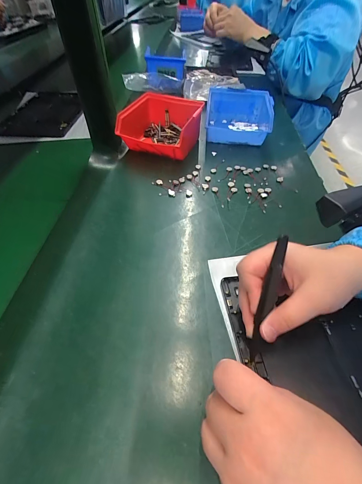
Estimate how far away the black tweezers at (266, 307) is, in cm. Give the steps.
Opposite edges: (285, 235), (251, 363)
Real size across the line of sight ≈ 11.4 cm
Size in the image = sqrt((285 - 251)^2 + (363 - 235)^2) = 132 px
Focal length ≈ 250 px
Depth = focal length * real size / size in the image = 250 * 11.4 / 132 = 21.6 cm
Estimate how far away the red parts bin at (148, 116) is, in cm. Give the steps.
Opposite edges: (116, 116), (199, 132)
Real size across the line of sight ≈ 15.6 cm
Size in the image = sqrt((199 - 116)^2 + (132 - 116)^2) = 85 px
Depth = focal length * real size / size in the image = 250 * 15.6 / 85 = 45.9 cm
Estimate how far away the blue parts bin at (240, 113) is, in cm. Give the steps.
Opposite edges: (206, 116), (274, 116)
Real size across the line of sight ≈ 13.5 cm
Size in the image = 274 - 206 = 68 px
Depth = focal length * real size / size in the image = 250 * 13.5 / 68 = 49.6 cm
